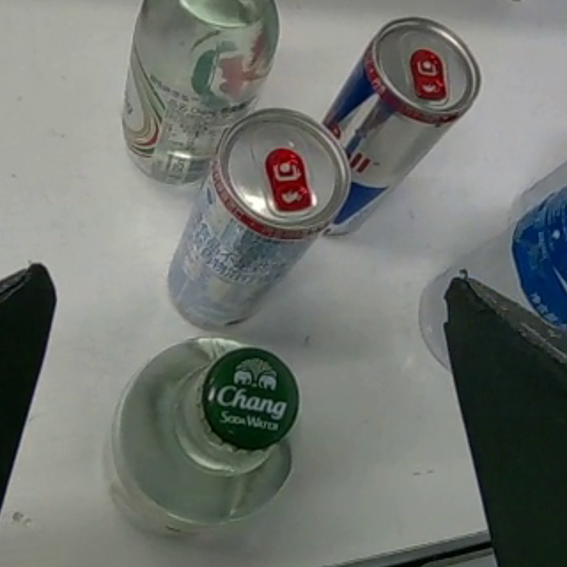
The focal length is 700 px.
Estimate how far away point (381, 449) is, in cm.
35.9
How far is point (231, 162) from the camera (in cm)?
25.7
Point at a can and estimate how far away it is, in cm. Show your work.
Location: (279, 178)
Endpoints: (200, 190), (304, 252)
Span in the image = sqrt((304 - 200)**2 + (252 - 190)**2) = 121 px
Actual span ~ 4.6 cm
Depth = focal length * actual span / span in the image = 700 * 4.6 / 121 = 26.6 cm
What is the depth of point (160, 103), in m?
0.319
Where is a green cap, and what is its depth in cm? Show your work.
Location: (250, 394)
Endpoints: (250, 348), (250, 449)
Span in the image = 449 - 348 = 101 px
Actual span ~ 2.6 cm
Depth = focal length * actual span / span in the image = 700 * 2.6 / 101 = 18.0 cm
